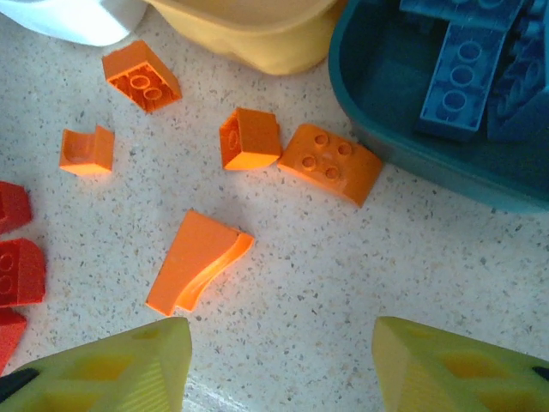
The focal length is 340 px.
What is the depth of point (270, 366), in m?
0.210
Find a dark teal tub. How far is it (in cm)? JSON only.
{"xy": [382, 59], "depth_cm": 22.6}
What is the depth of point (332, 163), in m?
0.205
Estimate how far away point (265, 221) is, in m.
0.228
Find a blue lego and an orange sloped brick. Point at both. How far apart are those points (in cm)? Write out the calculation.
Blue lego: pixel (461, 77), depth: about 19.5 cm
Orange sloped brick: pixel (207, 246), depth: about 20.0 cm
Offset in the image plane: about 18.0 cm
Depth offset = 20.0 - 19.5 = 0.5 cm
Total distance = sqrt(offset in the image plane^2 + depth offset^2) = sqrt(18.0^2 + 0.5^2) = 18.0 cm
